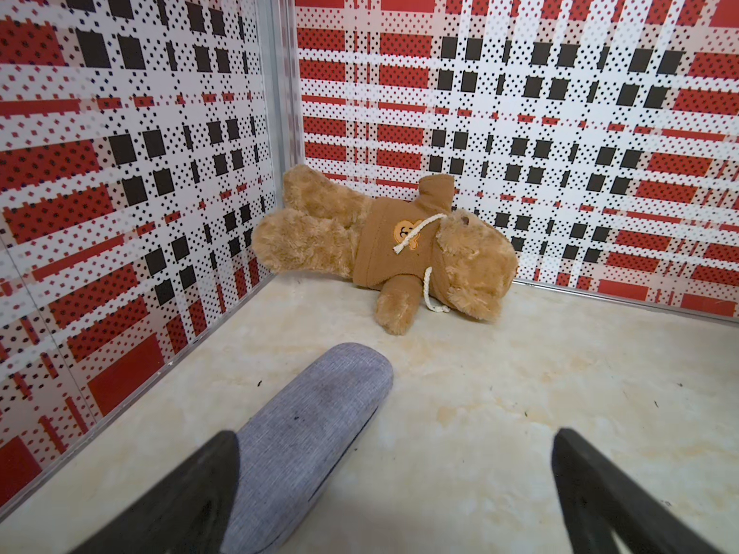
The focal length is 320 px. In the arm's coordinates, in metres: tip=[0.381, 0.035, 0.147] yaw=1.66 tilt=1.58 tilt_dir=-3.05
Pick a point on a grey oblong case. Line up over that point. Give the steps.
Grey oblong case: pixel (311, 428)
Going straight down, the gripper lands: below the image
Offset right in the image ≈ -0.047 m
Offset up in the image ≈ 0.083 m
Image right, in the arm's axes = (cos(yaw), sin(yaw)) = (cos(1.66), sin(1.66)) = (-0.089, 0.996)
Image up, in the arm's axes = (-sin(yaw), cos(yaw)) = (-0.996, -0.089)
Move = offset right × image right + offset up × image up = -0.047 × (-0.089, 0.996) + 0.083 × (-0.996, -0.089) = (-0.078, -0.054) m
Goal = tip + move = (0.381, 0.035) + (-0.078, -0.054) = (0.303, -0.019) m
Distance to move = √((-0.078)² + (-0.054)²) = 0.095 m
Lined up to begin with (within 0.02 m)? 0.095 ≥ 0.02, so no
